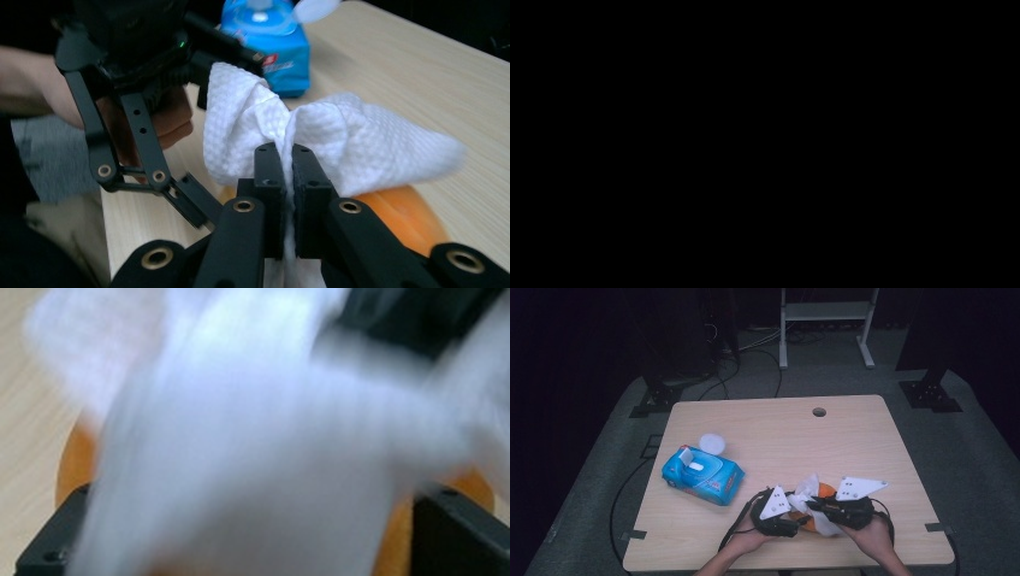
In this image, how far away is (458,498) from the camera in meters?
0.091

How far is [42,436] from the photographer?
10.67 inches

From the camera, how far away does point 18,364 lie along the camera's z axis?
339 mm

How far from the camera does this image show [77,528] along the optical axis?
0.076m

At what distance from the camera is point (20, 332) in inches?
14.81

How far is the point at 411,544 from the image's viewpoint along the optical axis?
9.0 cm

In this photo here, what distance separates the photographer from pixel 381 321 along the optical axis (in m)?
0.077

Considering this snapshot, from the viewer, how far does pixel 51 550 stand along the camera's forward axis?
6.8cm

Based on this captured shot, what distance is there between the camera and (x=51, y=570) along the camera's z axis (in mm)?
65
